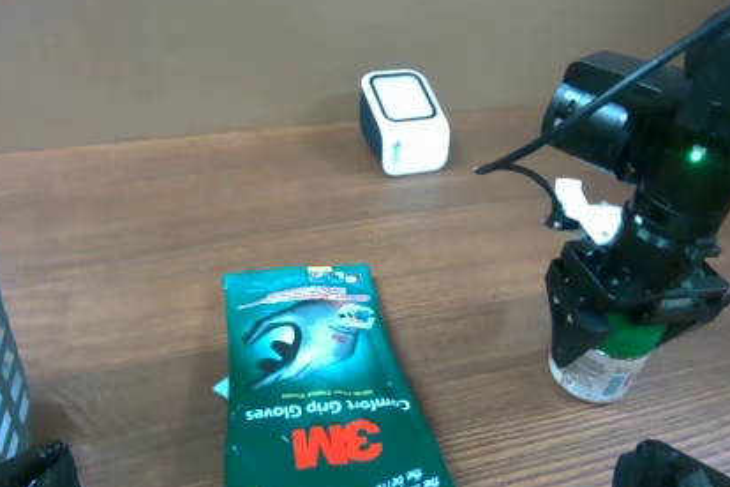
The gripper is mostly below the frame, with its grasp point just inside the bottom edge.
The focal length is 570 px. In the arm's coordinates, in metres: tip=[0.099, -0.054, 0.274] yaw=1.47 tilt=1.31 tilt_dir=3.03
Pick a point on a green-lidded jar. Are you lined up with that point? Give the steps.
Green-lidded jar: pixel (598, 374)
Going straight down, the gripper lands: below the image
Error right in the image ≈ 0.199 m
Error up in the image ≈ 0.226 m
Image right, in the arm's axes = (cos(yaw), sin(yaw)) = (cos(1.47), sin(1.47)) = (0.101, 0.995)
Image up, in the arm's axes = (-sin(yaw), cos(yaw)) = (-0.995, 0.101)
Move = error right × image right + error up × image up = 0.199 × (0.101, 0.995) + 0.226 × (-0.995, 0.101) = (-0.205, 0.221) m
Target = tip + move = (0.099, -0.054) + (-0.205, 0.221) = (-0.106, 0.167) m
Distance to move = √((-0.205)² + 0.221²) = 0.301 m
Lined up (within 0.02 m)? 0.301 ≥ 0.02, so no
